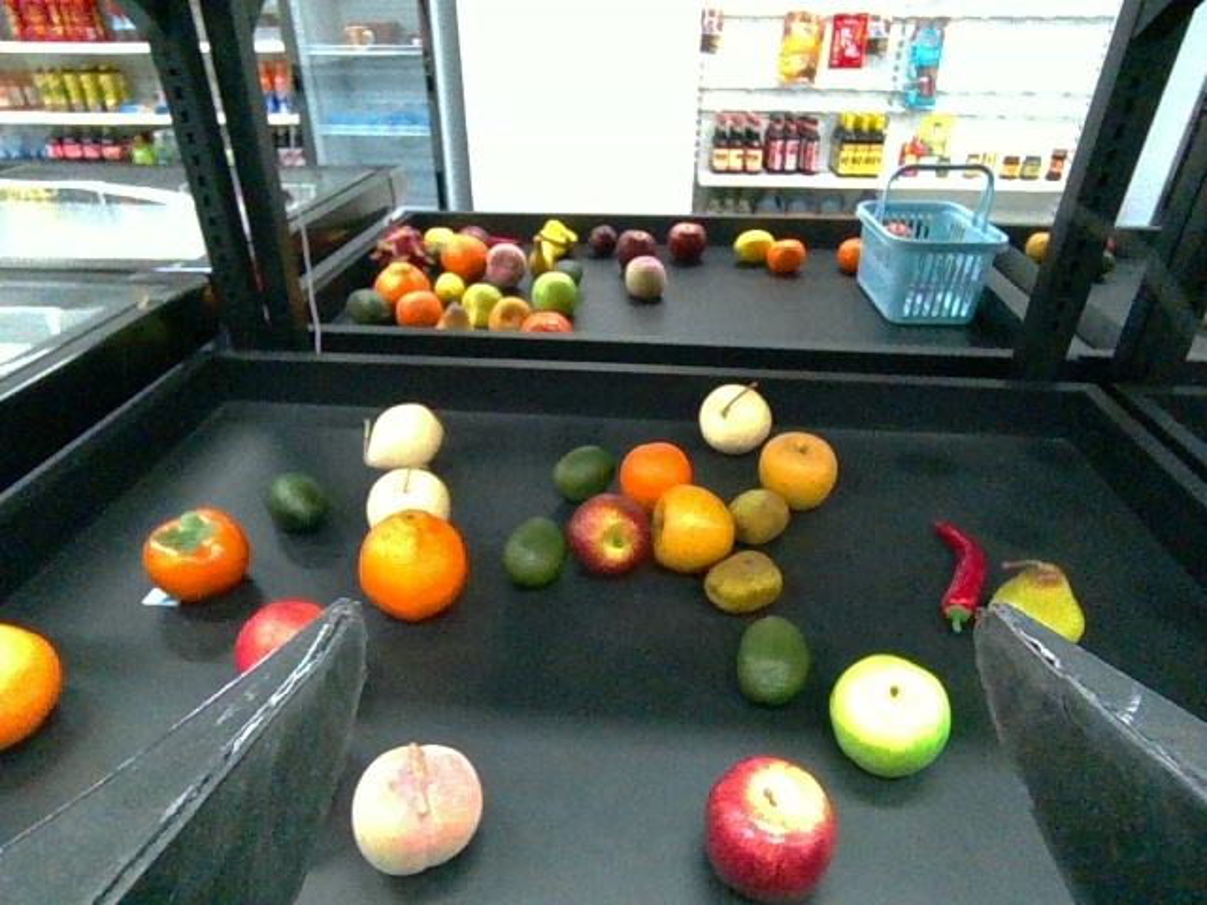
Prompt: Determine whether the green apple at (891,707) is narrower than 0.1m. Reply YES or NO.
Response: YES

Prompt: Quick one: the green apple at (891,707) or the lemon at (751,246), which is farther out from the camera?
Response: The lemon

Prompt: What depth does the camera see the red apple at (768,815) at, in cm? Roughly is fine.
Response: Approx. 46cm

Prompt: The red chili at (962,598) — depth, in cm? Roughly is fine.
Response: Approx. 69cm

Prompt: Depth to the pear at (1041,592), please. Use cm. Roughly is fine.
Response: Approx. 63cm

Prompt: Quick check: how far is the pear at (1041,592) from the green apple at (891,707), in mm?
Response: Approx. 201mm

